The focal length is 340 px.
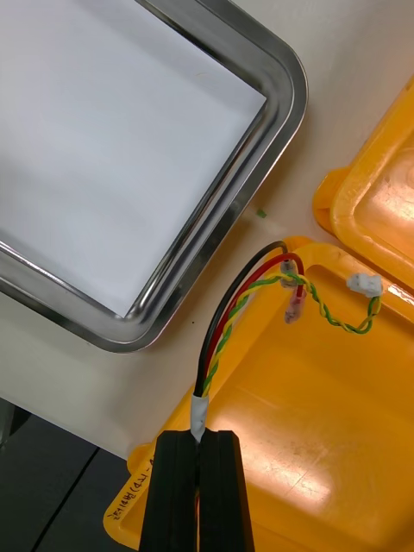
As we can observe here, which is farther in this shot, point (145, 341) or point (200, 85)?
point (145, 341)

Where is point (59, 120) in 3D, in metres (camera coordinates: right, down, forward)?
(-0.107, -0.118, 0.257)

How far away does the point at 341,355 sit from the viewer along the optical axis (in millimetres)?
307

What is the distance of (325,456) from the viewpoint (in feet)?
1.11

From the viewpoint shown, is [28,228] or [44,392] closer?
[28,228]

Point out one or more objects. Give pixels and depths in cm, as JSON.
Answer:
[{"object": "yellow bin", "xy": [337, 448], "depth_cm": 33.6}]

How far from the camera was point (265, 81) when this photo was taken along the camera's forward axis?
0.24 metres

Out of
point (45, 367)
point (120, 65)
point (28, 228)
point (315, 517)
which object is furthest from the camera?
point (315, 517)

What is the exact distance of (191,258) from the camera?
0.847 feet

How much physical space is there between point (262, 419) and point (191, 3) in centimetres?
33.9

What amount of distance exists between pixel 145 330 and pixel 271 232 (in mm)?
131

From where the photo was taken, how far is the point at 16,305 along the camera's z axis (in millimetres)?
305

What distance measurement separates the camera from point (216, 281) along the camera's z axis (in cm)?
29.5

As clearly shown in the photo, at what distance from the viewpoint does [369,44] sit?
0.24m

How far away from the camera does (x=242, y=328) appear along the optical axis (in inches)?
9.15

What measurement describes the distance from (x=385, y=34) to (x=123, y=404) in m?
0.37

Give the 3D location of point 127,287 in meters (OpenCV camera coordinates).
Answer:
(-0.062, 0.010, 0.293)

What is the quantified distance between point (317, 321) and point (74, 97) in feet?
0.87
